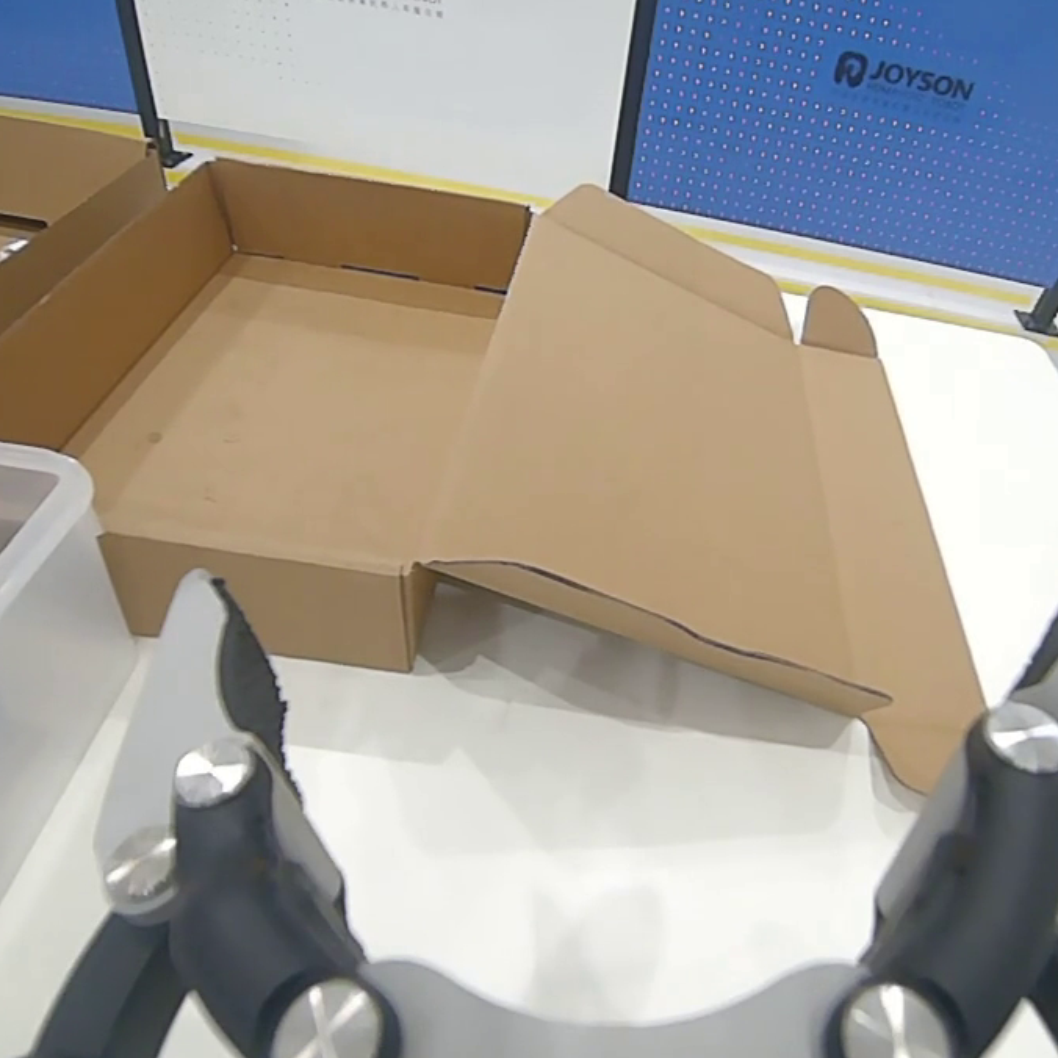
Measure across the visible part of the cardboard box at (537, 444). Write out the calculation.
True size ≈ 48.3 cm
Opposite edges: (2, 337), (927, 522)
Apparent size = √((927 - 2)² + (522 - 337)²) = 943 px
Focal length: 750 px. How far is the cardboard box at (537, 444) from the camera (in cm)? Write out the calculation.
Distance from the camera = focal length × true size / apparent size = 750 × 48.3 / 943 = 38.4 cm
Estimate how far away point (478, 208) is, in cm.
48.9
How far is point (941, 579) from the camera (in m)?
0.405
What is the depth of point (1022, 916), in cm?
6.2
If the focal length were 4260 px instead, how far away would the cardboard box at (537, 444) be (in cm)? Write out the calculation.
Distance from the camera = focal length × true size / apparent size = 4260 × 48.3 / 943 = 218.2 cm
